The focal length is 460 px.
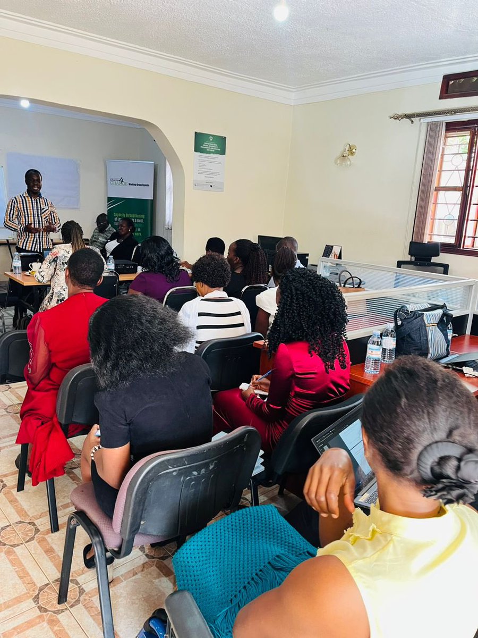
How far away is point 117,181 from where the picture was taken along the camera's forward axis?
8.73 m

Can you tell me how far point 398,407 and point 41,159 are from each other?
873 centimetres

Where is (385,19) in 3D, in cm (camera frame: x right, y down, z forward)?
(120, -245, 374)

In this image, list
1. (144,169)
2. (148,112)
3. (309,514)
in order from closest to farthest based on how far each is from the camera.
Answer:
(309,514) < (148,112) < (144,169)

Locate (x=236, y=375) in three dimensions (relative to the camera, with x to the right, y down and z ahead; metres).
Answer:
(-0.01, 0.31, 2.49)

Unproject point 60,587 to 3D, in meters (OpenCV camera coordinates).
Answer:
(-0.62, 0.93, 1.59)

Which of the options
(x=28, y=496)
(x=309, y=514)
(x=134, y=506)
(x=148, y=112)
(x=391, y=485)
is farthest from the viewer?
(x=148, y=112)

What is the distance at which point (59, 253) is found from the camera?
364 cm

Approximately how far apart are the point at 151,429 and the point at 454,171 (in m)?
4.70

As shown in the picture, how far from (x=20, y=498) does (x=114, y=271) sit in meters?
2.59

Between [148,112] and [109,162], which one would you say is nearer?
[148,112]

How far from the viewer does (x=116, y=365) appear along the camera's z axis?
132 centimetres

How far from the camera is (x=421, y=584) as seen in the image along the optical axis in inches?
26.0

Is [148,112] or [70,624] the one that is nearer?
[70,624]

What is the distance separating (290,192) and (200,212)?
146cm

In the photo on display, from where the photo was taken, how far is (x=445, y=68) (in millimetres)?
4672

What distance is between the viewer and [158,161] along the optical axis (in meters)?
8.84

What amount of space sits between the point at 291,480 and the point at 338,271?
8.82 ft

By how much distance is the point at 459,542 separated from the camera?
0.70 meters

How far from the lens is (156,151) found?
28.9ft

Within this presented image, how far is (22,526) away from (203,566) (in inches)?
50.3

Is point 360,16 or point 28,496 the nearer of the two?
point 28,496

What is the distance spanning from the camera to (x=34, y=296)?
4.36 meters
